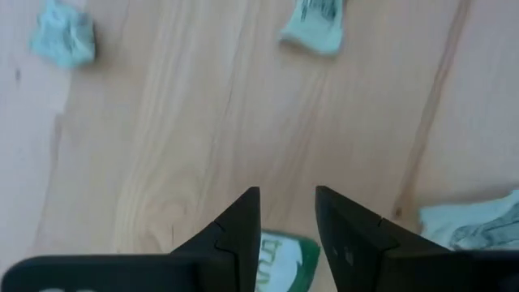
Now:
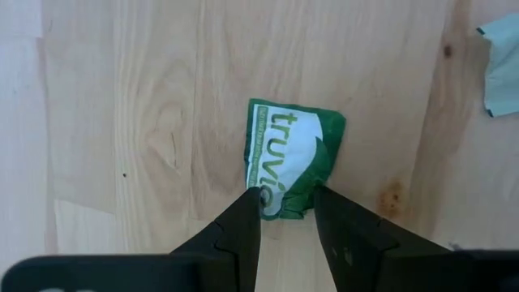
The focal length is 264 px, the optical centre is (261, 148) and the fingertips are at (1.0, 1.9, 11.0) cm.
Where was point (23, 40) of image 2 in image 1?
[45, 112]
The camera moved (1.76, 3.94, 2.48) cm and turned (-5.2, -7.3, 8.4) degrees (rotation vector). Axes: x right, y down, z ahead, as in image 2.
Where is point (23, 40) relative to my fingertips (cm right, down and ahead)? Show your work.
In image 1: (45, 112)
Lens distortion: small
With the camera's turn undone = (45, 112) rotated by (5.2, 7.3, -8.4) degrees = (90, 119)
Shift in y = 119 - 40 = 79 px
Pixels from centre = 119 - 148 = -29 px
Depth = (focal length * move down - pixels from centre * move ahead) / shift = (264 * 3.94 - (-29) * 2.48) / 79 = (1040.16 - (-71.92)) / 79 = 1112.08 / 79 = 14.1 cm
Right of the camera ≈ -12.9 cm
Down from the camera ≈ -5.9 cm
From the fingertips = (right, down, depth) - fingertips = (-12.9, -5.9, 14.1) - (1.0, 1.9, 11.0) = (-13.9, -7.8, 3.1) cm
If I closed now, would that point be between the fingertips? no
